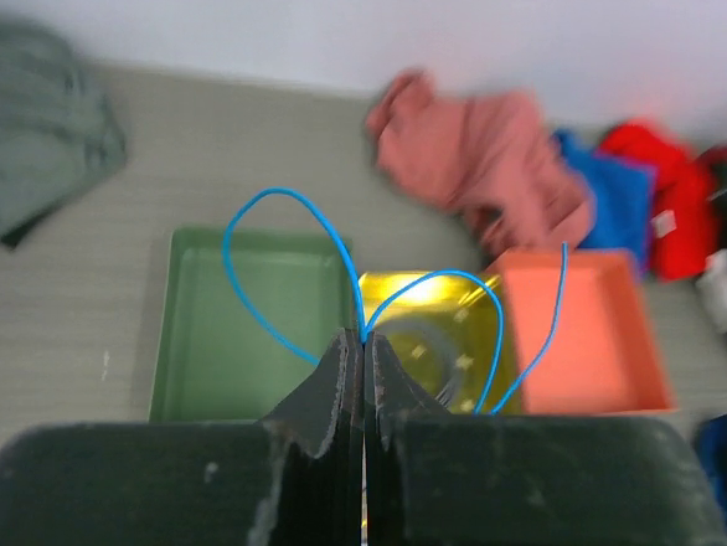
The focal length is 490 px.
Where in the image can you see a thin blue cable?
(277,190)

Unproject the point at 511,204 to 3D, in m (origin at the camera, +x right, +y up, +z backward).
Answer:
(0.166, 0.077, -0.542)

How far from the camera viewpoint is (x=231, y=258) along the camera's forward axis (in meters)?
0.541

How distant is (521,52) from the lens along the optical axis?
0.611m

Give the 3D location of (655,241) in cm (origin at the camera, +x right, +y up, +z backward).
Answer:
(39.0, 4.2, -63.8)

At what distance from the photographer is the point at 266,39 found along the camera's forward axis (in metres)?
0.583

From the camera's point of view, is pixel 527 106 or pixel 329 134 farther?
pixel 329 134

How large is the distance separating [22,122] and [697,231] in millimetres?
822

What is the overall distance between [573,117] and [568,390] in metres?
0.410

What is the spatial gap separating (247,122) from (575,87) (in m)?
0.446

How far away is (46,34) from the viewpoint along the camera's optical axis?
53.1cm

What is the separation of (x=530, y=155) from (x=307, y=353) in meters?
0.362

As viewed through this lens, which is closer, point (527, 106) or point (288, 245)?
point (288, 245)

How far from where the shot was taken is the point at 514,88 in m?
0.671

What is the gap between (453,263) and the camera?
0.608 m

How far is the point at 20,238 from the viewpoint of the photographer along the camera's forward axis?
50.0 centimetres

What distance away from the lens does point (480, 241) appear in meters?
0.608

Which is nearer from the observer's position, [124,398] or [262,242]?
[124,398]
